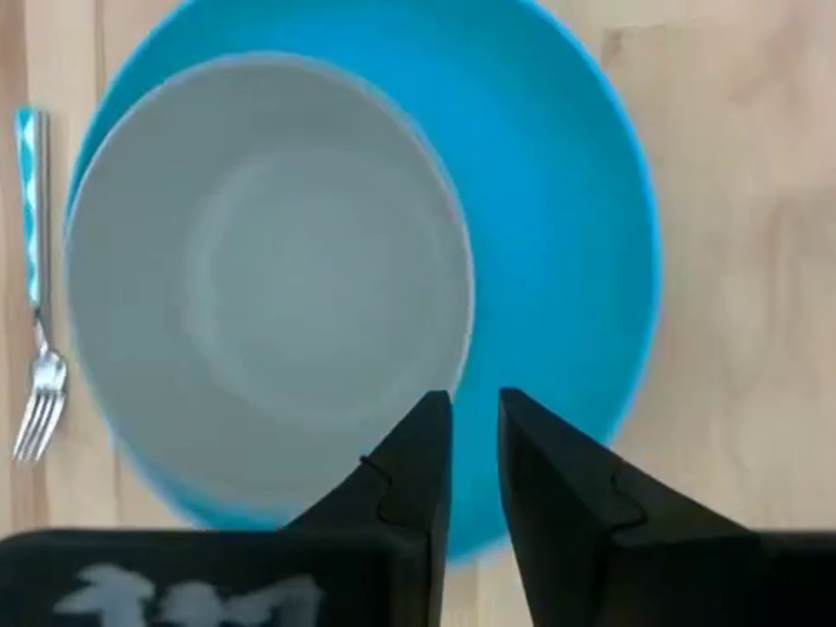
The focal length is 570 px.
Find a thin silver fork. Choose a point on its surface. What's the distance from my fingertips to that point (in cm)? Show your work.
Where the fingertips would meet: at (472, 412), depth ≈ 10.9 cm
Thin silver fork: at (49, 366), depth ≈ 29.6 cm
Ahead = object depth - fingertip depth = 29.6 - 10.9 = 18.7 cm
Right of the fingertips ≈ -20.5 cm
Down from the fingertips ≈ 0.8 cm
Total distance = √(ahead² + right² + down²) = √(18.7² + (-20.5)² + 0.8²) = 27.8 cm
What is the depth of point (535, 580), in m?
0.081
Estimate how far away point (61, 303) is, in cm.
29.2
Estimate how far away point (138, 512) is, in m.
0.290
